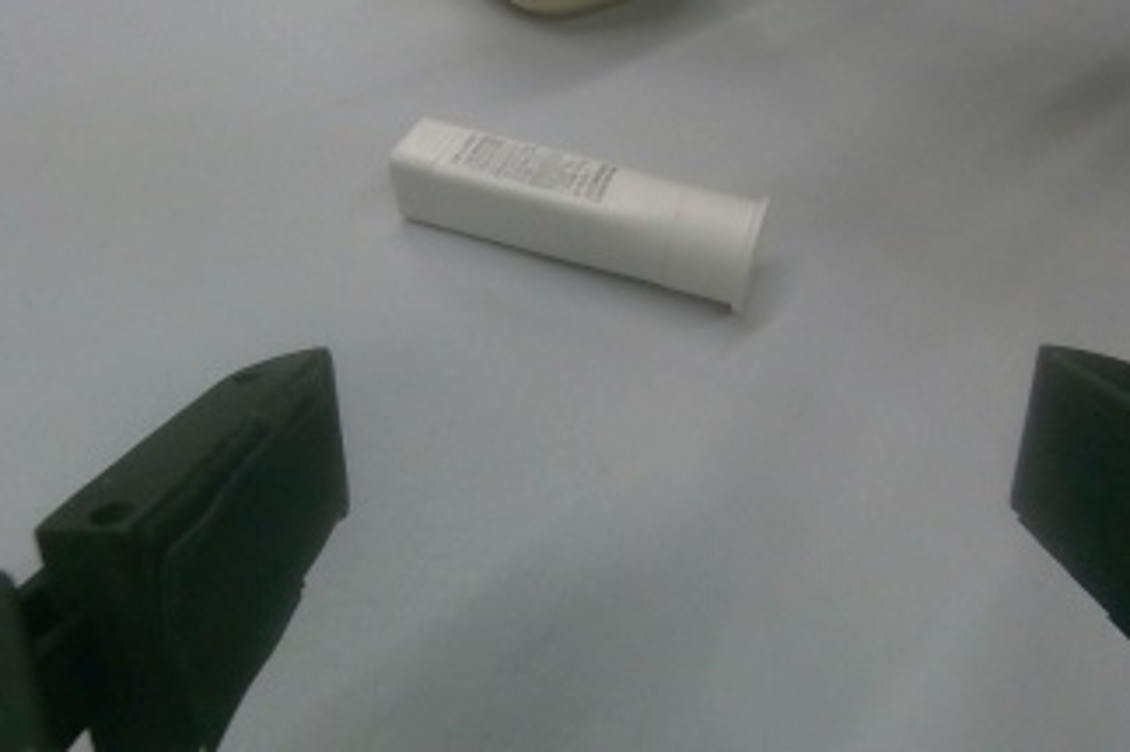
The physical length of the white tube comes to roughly 9 cm.
